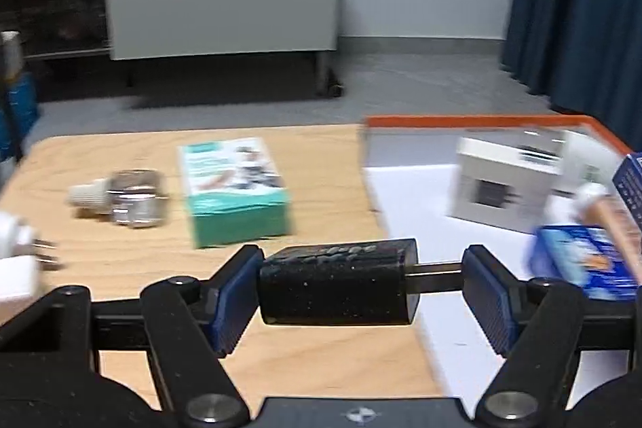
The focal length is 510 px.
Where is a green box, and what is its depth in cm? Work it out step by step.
Position in the image: (236, 196)
Endpoints: (185, 198), (283, 183)
Size in pixels = √((283 − 185)² + (198 − 183)²) = 99 px
Real size ≈ 7.1 cm
Depth = focal length × real size / size in pixels = 510 × 7.1 / 99 = 36.6 cm
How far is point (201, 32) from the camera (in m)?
1.230
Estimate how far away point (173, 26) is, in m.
1.201
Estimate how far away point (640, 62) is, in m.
1.247
